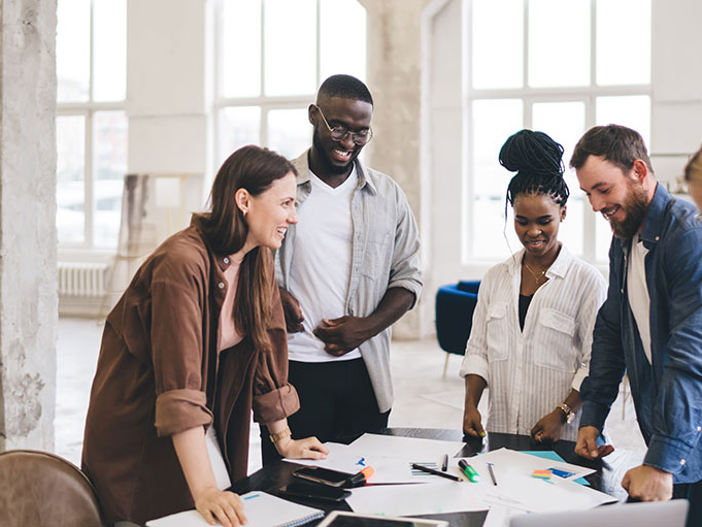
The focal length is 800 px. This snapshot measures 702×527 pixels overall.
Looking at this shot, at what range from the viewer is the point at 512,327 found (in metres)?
2.45

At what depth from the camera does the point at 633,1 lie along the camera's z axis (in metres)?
9.51

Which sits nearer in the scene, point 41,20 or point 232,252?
point 232,252

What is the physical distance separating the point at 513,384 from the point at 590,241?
7740 mm

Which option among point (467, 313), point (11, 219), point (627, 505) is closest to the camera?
point (627, 505)

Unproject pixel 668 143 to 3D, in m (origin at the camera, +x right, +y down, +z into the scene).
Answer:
(3.71, -1.40, 9.19)

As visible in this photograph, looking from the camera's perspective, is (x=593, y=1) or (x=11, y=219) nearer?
(x=11, y=219)

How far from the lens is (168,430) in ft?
5.80

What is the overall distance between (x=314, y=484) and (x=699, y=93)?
28.4 feet

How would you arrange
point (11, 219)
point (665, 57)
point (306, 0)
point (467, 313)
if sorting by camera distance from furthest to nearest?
point (306, 0) > point (665, 57) > point (467, 313) > point (11, 219)

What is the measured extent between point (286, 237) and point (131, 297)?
2.70ft

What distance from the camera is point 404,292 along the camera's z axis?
2.74 metres

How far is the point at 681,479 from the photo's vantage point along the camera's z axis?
5.75 ft

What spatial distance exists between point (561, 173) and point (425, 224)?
7.50 m

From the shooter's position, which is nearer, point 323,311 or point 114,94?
point 323,311

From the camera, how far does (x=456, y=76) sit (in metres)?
10.1

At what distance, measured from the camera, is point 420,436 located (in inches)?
91.9

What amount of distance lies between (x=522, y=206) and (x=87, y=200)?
1089cm

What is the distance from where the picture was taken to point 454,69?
1006 cm

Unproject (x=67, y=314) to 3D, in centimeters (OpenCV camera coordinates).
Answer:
(-409, 73, 1164)

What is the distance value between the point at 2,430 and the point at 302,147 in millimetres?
8067

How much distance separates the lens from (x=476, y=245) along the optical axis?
33.8ft

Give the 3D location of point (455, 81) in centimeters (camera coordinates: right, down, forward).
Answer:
(132, -230, 1006)
